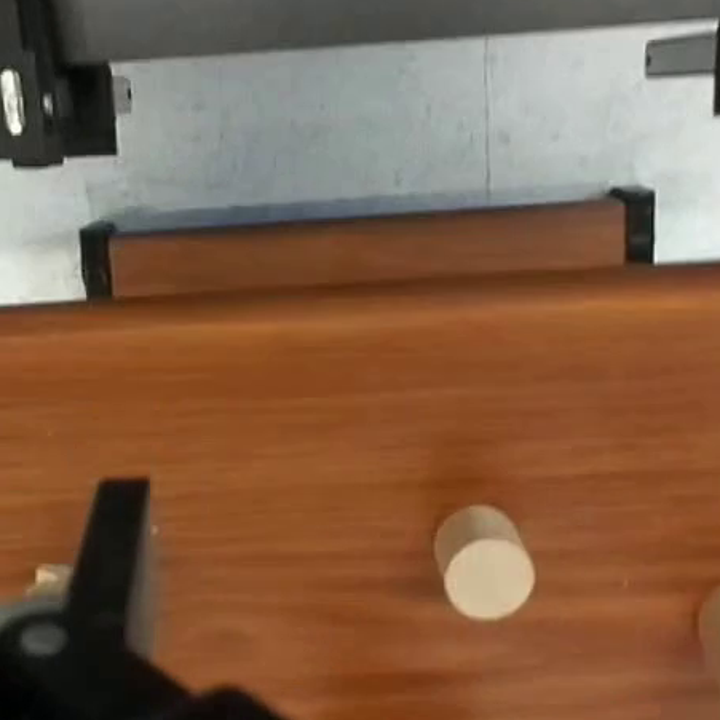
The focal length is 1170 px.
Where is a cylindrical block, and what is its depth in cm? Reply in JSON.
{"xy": [479, 549], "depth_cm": 38.4}
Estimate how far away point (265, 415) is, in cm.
40.6
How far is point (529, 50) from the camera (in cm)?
108.2
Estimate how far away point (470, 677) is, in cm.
42.8
